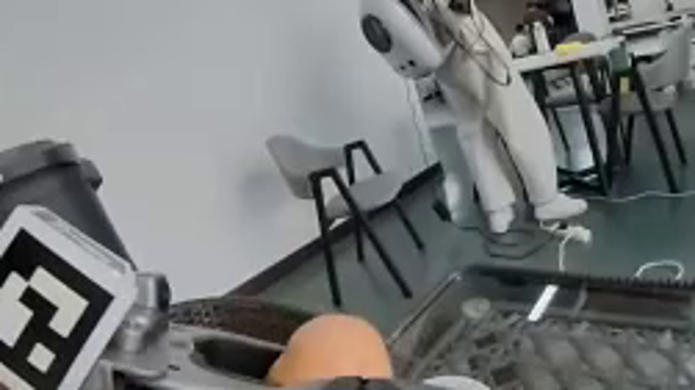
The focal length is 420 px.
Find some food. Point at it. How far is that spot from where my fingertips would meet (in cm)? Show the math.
Where the fingertips would meet: pixel (341, 363), depth ≈ 10.7 cm
Food: pixel (333, 349), depth ≈ 19.9 cm
Forward = object depth − fingertip depth = 19.9 − 10.7 = 9.2 cm
Right of the fingertips ≈ -1.0 cm
Down from the fingertips ≈ 3.8 cm
Straight-line distance = √(forward² + right² + down²) = √(9.2² + (-1.0)² + 3.8²) = 10.0 cm
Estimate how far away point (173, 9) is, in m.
1.745
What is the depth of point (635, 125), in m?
2.678
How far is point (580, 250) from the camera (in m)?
1.559
